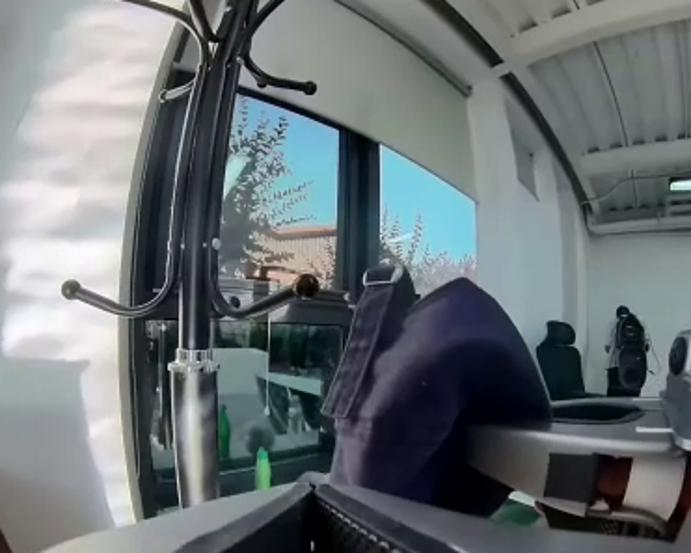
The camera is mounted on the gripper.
<question>depth check: the spot at x=531, y=492 vs the spot at x=149, y=544, which is farther
a: the spot at x=531, y=492
b: the spot at x=149, y=544</question>
<answer>a</answer>
<question>Guess how far the spot at x=315, y=177 is from the lens.
a: 293 mm
b: 153 mm
c: 561 mm
d: 1072 mm</question>
<answer>d</answer>
<question>How far back from the lens is the spot at x=67, y=410?
a: 144 mm
b: 619 mm
c: 299 mm
d: 1282 mm</question>
<answer>c</answer>
<question>Need depth of the spot at x=513, y=185 from the camera.
a: 3139 mm
b: 2217 mm
c: 1566 mm</question>
<answer>c</answer>
<question>how far apart the spot at x=149, y=544 and the spot at x=511, y=239
a: 689 mm
b: 1107 mm
c: 2858 mm
d: 1779 mm</question>
<answer>d</answer>
<question>Roughly how far is the spot at x=513, y=185 from the spot at x=222, y=535 in the actual scene?
a: 16939 mm
b: 3958 mm
c: 1913 mm
d: 8188 mm</question>
<answer>c</answer>
<question>depth of the spot at x=511, y=239 relative to the spot at x=222, y=535, how much more
a: 782 mm
b: 1461 mm</question>
<answer>b</answer>
<question>What's the straight distance from the spot at x=315, y=177 over to the spot at x=531, y=492?
a: 1104 mm
b: 642 mm</question>
<answer>a</answer>
